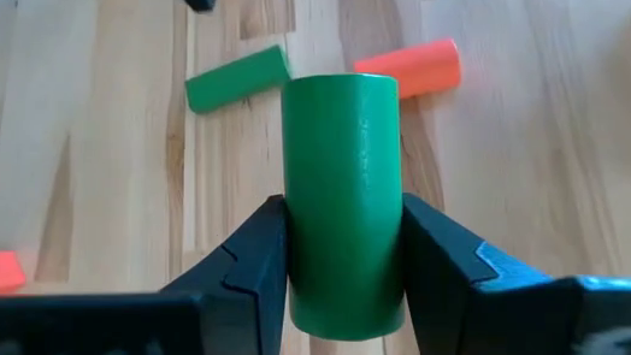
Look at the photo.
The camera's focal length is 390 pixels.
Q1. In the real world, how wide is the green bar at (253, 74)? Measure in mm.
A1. 26 millimetres

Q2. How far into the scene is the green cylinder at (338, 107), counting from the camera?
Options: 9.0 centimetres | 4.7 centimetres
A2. 9.0 centimetres

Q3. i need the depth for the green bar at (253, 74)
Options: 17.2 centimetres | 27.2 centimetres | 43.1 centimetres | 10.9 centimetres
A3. 27.2 centimetres

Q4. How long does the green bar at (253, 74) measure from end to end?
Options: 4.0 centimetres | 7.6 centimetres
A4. 7.6 centimetres

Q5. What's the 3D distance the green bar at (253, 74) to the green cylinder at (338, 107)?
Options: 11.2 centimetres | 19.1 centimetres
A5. 19.1 centimetres

